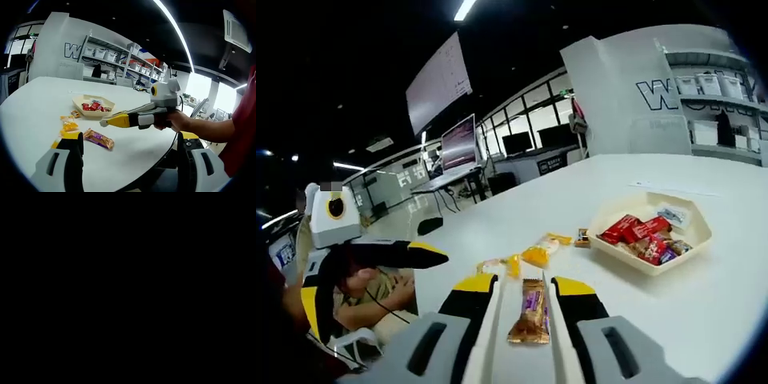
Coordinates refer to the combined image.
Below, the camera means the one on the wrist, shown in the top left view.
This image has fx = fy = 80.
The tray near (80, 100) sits 0.4 meters from the camera.
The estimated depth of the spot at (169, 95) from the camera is 0.2 meters.
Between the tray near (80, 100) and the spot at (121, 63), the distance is 3.0 meters.
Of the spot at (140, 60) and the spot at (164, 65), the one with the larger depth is the spot at (164, 65).
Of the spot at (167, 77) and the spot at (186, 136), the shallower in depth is the spot at (186, 136).
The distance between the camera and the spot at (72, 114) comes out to 0.3 meters.
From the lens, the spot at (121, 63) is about 3.1 meters away.
